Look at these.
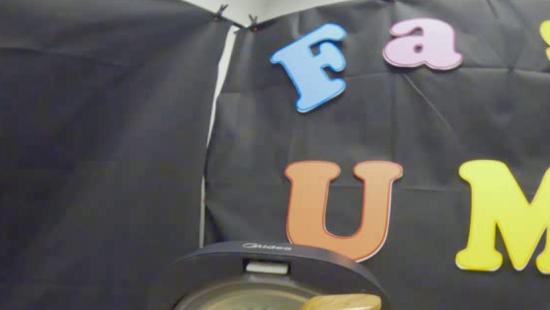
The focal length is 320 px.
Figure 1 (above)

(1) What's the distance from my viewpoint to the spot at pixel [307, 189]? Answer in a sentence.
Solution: From the lens, the spot at pixel [307, 189] is about 835 millimetres away.
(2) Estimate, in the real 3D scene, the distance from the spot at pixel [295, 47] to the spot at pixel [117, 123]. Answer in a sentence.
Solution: As the crow flies, the spot at pixel [295, 47] to the spot at pixel [117, 123] is 615 millimetres.
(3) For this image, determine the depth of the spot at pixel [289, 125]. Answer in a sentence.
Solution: The distance between the lens and the spot at pixel [289, 125] is 947 millimetres.
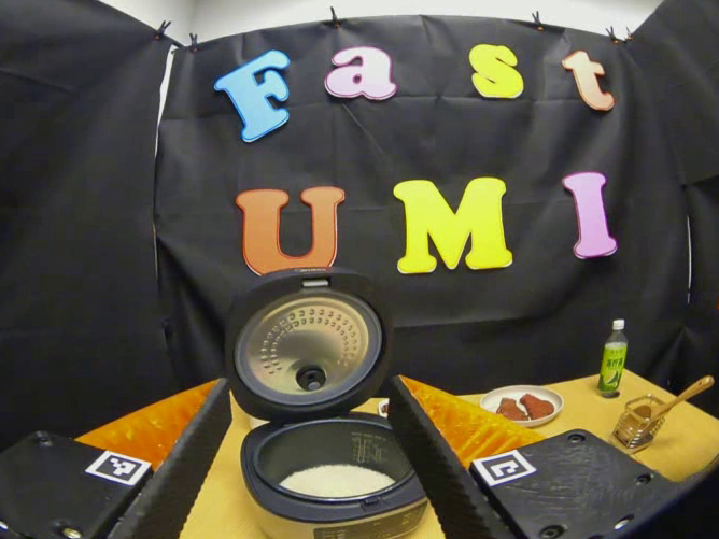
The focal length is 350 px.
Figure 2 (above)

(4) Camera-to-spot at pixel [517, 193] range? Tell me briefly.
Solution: The depth of the spot at pixel [517, 193] is 952 millimetres.
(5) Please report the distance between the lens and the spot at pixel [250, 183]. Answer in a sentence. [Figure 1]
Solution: From where the picture was taken, the spot at pixel [250, 183] is about 910 millimetres away.
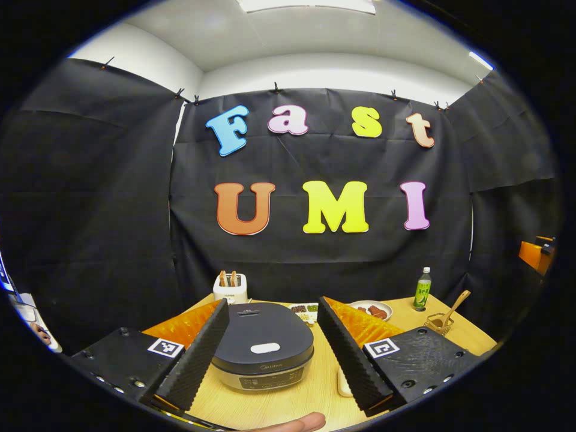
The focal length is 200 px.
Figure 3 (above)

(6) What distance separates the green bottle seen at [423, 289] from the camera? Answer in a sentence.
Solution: From the viewpoint of this photo, the green bottle seen at [423, 289] is 583 millimetres away.
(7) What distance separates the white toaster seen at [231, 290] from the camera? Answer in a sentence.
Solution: The white toaster seen at [231, 290] appears at a camera distance of 607 millimetres.
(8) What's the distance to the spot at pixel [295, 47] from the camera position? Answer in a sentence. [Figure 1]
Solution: Measured from the camera, the spot at pixel [295, 47] is 1021 millimetres away.
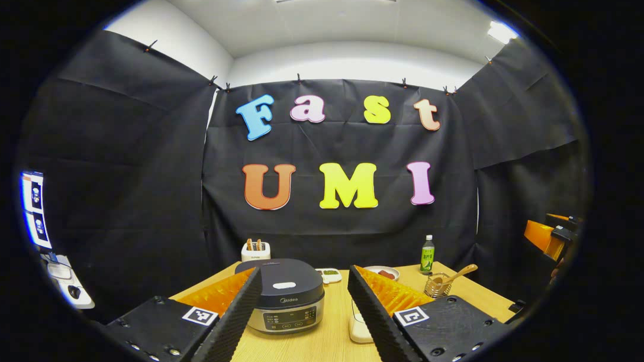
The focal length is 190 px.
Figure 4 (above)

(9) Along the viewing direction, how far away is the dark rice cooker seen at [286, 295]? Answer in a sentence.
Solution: From the lens, the dark rice cooker seen at [286, 295] is about 305 millimetres away.
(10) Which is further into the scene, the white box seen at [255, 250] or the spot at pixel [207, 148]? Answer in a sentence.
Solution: Of the white box seen at [255, 250] and the spot at pixel [207, 148], the camera is farther from the spot at pixel [207, 148].
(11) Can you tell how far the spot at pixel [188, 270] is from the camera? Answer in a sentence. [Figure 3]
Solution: Relative to the camera, the spot at pixel [188, 270] sits at a depth of 944 millimetres.
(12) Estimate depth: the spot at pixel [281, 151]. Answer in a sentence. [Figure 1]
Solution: Along the camera's viewing axis, the spot at pixel [281, 151] is 919 millimetres out.
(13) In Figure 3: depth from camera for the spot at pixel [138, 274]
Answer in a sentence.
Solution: The spot at pixel [138, 274] lies at roughly 695 millimetres from the camera.
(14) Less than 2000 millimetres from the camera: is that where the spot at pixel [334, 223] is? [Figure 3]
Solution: yes
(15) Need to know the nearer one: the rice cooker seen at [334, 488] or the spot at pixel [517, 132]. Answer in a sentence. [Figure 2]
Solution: Looking at the rice cooker seen at [334, 488] and the spot at pixel [517, 132], the camera sits closer to the rice cooker seen at [334, 488].
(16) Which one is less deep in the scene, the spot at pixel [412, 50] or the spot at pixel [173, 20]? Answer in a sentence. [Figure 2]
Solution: Checking the spot at pixel [412, 50] against the spot at pixel [173, 20], the one with less depth is the spot at pixel [412, 50].
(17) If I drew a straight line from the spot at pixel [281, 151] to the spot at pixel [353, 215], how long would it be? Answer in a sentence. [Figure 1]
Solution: The segment joining the spot at pixel [281, 151] and the spot at pixel [353, 215] has a length of 302 millimetres.
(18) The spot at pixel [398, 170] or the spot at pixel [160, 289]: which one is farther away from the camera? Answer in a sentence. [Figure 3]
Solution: Of the spot at pixel [398, 170] and the spot at pixel [160, 289], the one with the larger depth is the spot at pixel [398, 170].
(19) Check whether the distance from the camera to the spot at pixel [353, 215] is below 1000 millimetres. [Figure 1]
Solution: yes
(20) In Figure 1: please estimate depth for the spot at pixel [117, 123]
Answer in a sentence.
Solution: In camera coordinates, the spot at pixel [117, 123] has a depth of 848 millimetres.
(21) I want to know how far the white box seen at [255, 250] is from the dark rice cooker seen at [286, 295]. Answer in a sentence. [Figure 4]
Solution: The distance of the white box seen at [255, 250] from the dark rice cooker seen at [286, 295] is about 510 millimetres.
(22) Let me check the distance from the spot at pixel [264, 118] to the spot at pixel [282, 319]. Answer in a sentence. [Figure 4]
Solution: The direct distance between the spot at pixel [264, 118] and the spot at pixel [282, 319] works out to 1207 millimetres.
